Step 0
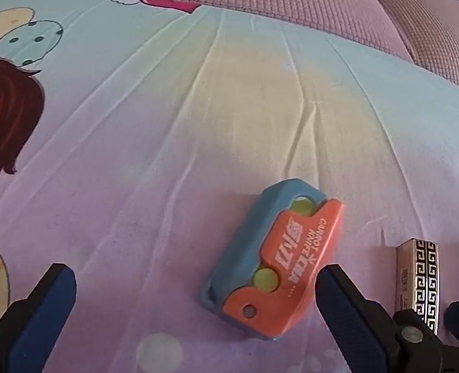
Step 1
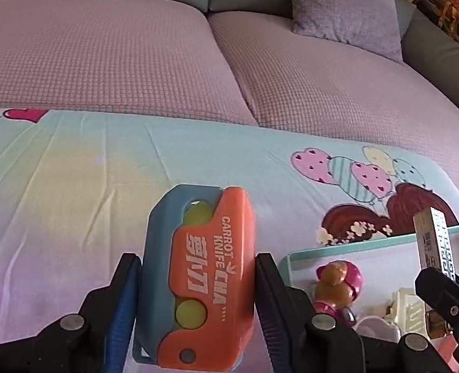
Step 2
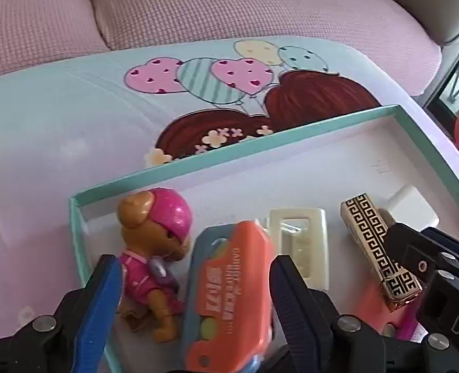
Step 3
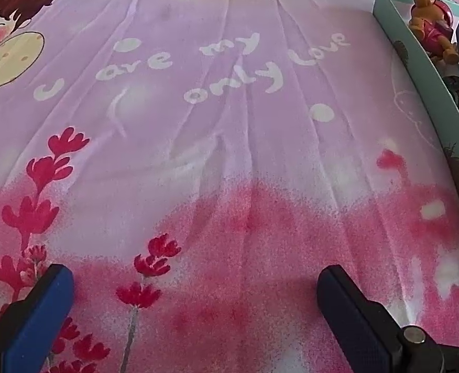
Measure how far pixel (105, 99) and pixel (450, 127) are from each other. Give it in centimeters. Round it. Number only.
20
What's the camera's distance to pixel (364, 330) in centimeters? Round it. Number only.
8
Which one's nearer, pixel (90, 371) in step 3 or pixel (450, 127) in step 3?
pixel (90, 371) in step 3
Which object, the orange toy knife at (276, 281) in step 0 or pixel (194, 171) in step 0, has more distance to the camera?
pixel (194, 171) in step 0
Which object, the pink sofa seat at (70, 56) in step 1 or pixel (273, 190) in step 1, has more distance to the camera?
pink sofa seat at (70, 56) in step 1
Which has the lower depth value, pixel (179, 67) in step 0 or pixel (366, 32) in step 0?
pixel (179, 67) in step 0
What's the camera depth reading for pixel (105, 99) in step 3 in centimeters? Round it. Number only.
17
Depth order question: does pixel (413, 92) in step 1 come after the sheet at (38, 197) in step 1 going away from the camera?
yes
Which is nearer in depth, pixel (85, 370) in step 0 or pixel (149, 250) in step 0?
pixel (85, 370) in step 0
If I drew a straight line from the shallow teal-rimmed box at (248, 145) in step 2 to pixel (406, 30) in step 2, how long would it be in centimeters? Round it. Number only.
64
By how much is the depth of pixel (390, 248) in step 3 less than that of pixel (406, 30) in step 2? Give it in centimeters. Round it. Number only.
46
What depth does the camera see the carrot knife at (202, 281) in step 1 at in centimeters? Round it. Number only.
11
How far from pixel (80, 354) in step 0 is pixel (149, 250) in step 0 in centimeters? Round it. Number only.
5
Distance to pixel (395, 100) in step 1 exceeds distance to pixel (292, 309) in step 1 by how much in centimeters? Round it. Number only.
51
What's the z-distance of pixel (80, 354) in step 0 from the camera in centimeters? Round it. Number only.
11
